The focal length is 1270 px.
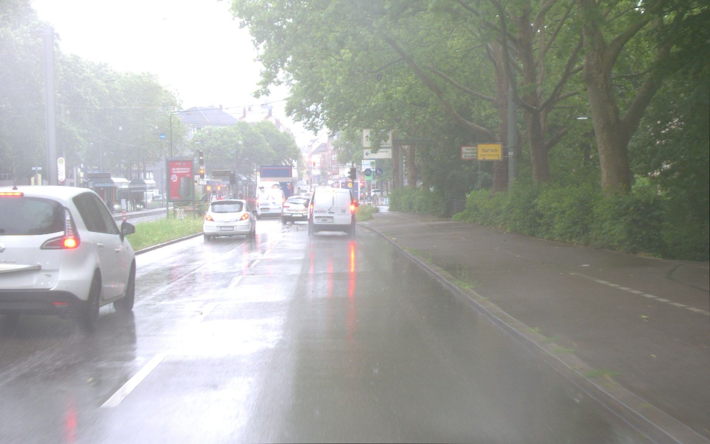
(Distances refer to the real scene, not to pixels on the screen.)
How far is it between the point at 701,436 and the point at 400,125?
5795cm

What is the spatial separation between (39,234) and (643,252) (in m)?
16.6

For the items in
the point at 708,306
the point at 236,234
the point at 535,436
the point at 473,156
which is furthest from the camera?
the point at 473,156

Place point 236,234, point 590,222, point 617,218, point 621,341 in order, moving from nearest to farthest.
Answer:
point 621,341
point 617,218
point 590,222
point 236,234

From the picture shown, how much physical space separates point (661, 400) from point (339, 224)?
36995mm

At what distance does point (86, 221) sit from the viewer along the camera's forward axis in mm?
13546

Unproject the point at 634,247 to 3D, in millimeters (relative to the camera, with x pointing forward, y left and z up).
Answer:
(27472, -6111, -644)

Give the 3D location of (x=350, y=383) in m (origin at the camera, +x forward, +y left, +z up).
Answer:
(10.69, 0.02, -1.39)

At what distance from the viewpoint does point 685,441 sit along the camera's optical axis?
7.58 metres

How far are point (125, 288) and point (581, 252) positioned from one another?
16681mm

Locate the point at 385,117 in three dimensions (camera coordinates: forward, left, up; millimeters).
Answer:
(66800, -1706, 5213)

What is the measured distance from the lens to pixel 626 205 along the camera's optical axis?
2771cm

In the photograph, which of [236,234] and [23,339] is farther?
[236,234]

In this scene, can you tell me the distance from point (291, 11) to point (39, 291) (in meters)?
27.7

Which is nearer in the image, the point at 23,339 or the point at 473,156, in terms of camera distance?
the point at 23,339

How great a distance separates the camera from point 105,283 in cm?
1399

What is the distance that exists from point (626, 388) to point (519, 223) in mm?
35209

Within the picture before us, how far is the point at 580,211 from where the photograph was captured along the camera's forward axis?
32.7 meters

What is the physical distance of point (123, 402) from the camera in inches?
375

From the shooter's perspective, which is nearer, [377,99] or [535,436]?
[535,436]

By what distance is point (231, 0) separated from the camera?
50434mm

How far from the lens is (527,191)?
141 ft

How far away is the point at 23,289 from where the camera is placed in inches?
517
